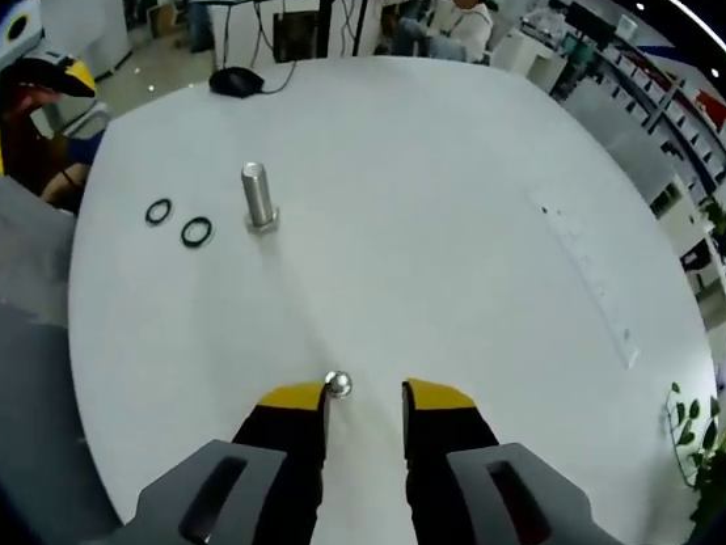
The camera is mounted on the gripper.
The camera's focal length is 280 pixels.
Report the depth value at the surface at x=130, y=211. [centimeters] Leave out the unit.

22.9

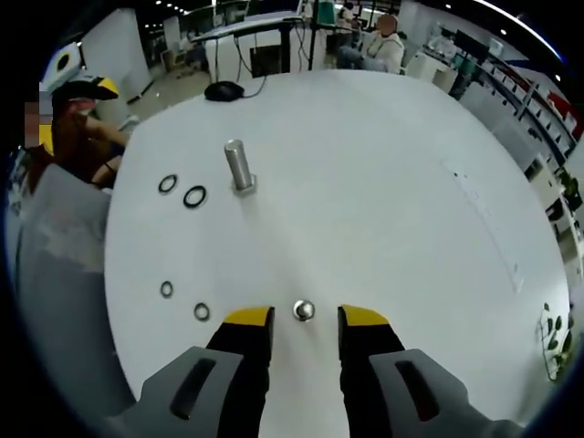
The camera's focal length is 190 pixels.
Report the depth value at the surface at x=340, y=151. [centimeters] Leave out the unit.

26.4

